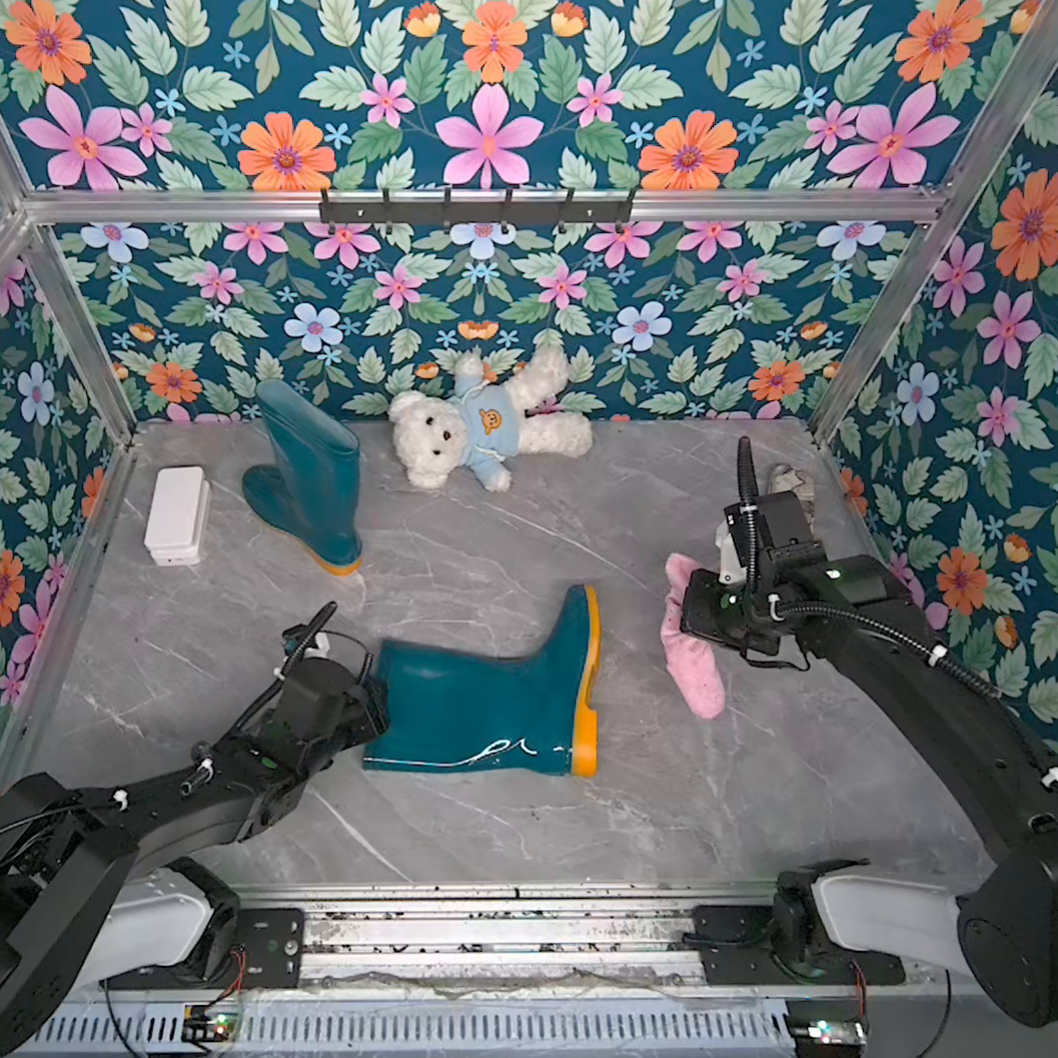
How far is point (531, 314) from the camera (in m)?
1.107
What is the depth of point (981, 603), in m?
0.929
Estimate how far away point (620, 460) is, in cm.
117.8
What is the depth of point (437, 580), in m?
1.042
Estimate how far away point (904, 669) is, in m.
0.509
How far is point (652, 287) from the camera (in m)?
1.070
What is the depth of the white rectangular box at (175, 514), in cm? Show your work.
Edge pixels: (175, 462), (175, 567)
Physical span ≈ 16.1 cm
Span in pixels = 567 - 462 = 105 px
Focal length ≈ 730 px
Distance = focal length × physical span / span in pixels = 730 × 16.1 / 105 = 111.9 cm
